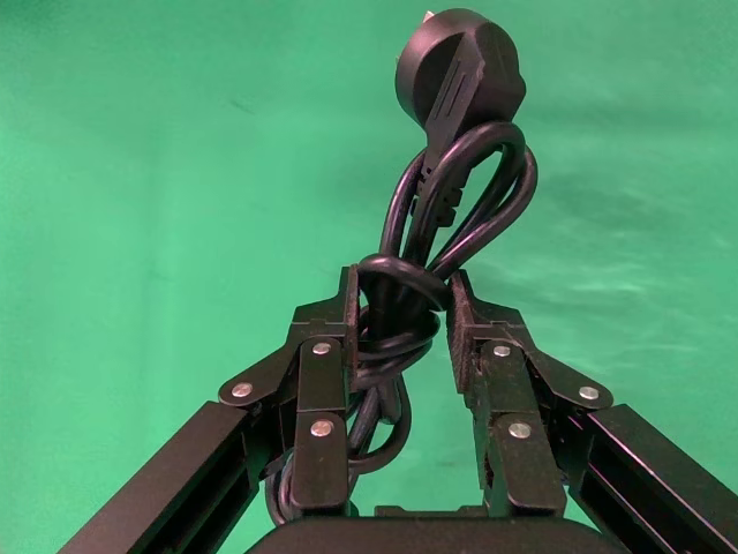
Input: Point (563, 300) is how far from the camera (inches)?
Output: 9.9in
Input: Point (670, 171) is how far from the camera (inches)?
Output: 9.2in
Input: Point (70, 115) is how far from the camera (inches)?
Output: 12.0in
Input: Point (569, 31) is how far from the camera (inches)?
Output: 9.2in
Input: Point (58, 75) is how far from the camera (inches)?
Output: 11.9in
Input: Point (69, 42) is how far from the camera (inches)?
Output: 11.7in
